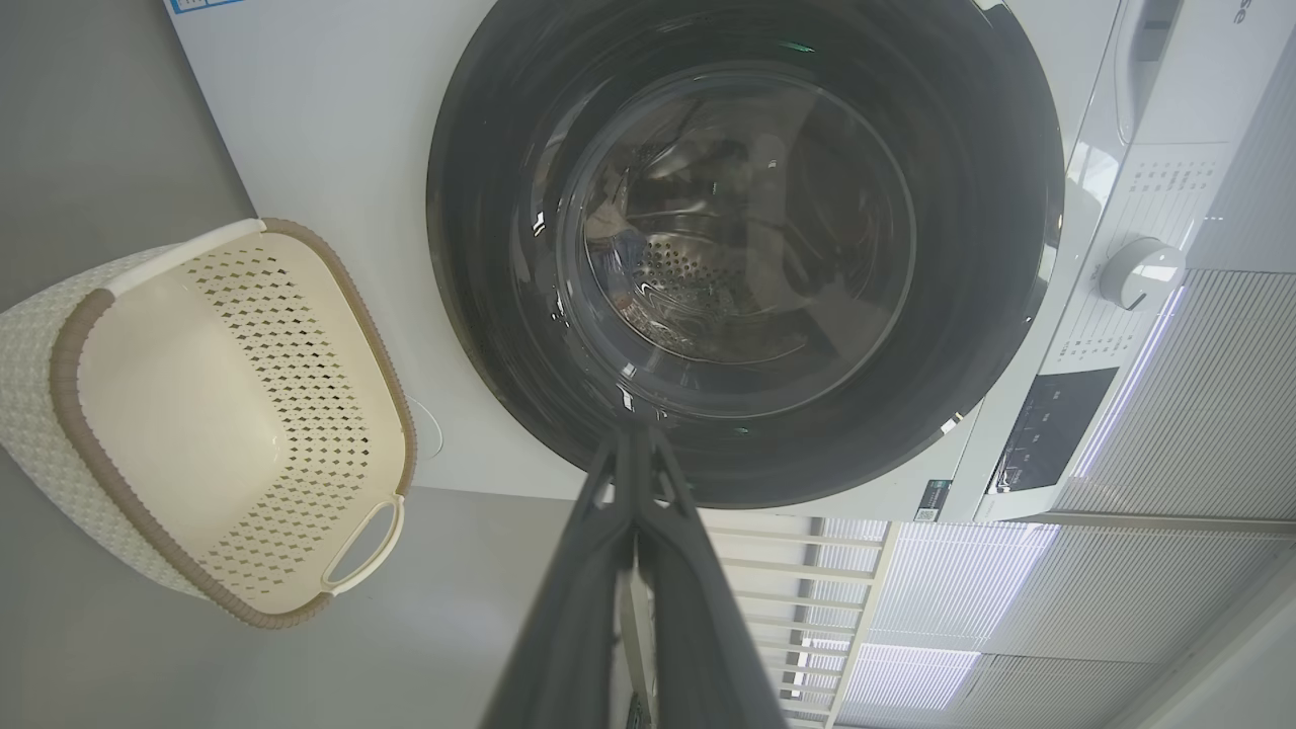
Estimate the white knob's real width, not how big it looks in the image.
2.2 inches
